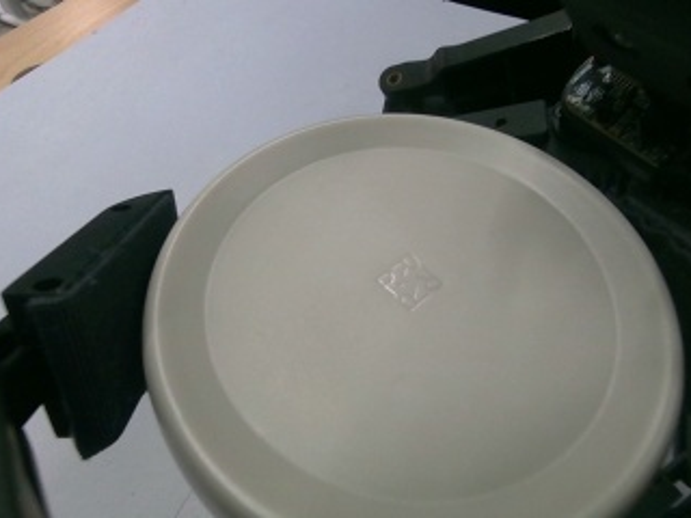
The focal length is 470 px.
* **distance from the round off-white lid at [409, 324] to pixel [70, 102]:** 38.4 cm.
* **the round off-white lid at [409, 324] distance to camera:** 7.1 cm.
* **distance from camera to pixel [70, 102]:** 36.0 cm.
